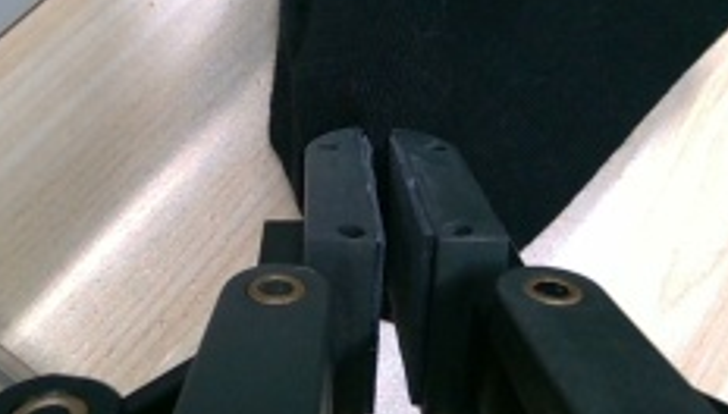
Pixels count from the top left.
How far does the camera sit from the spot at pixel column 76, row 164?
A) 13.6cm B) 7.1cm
A
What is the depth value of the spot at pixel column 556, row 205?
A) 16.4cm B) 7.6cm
A
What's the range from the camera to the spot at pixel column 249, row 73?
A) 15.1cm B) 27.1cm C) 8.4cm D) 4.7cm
A
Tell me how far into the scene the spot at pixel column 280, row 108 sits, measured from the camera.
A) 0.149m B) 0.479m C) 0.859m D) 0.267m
A
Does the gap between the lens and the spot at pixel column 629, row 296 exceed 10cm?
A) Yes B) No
A
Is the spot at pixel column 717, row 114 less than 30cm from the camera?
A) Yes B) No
A
